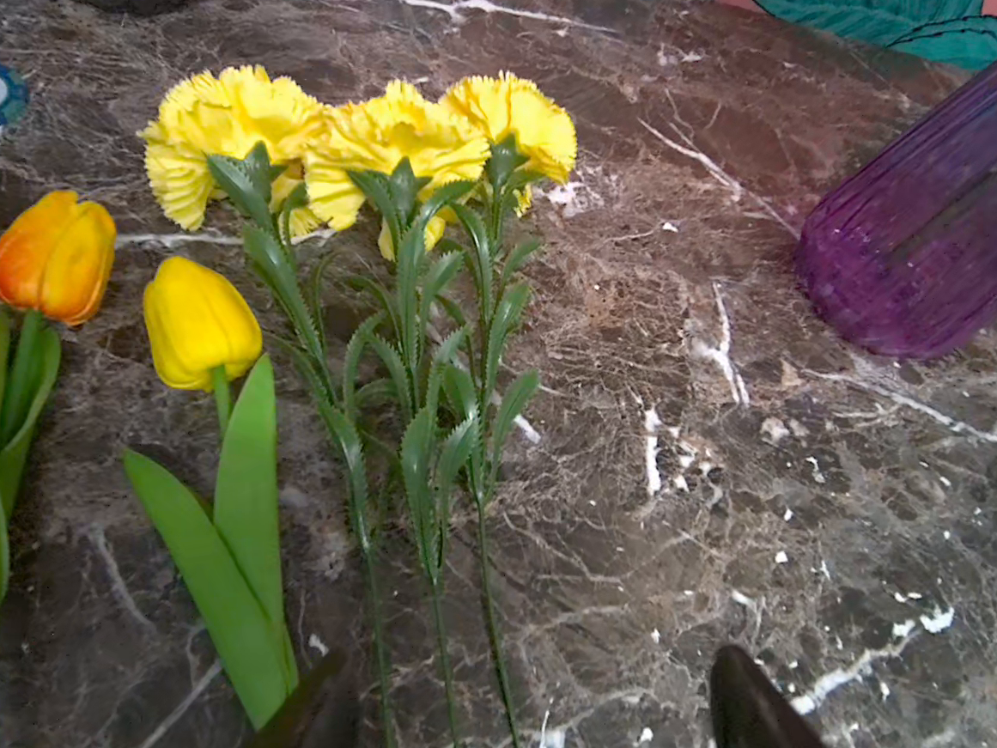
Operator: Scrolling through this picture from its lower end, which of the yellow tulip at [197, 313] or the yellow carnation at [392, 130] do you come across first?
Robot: the yellow tulip
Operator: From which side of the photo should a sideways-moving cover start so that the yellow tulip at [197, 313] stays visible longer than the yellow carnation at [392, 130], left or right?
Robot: right
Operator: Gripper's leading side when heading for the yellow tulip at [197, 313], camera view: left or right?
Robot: left
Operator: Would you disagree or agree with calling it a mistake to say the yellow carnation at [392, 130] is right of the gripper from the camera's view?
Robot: agree
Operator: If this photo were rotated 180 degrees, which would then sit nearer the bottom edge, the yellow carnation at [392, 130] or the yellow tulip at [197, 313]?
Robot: the yellow carnation
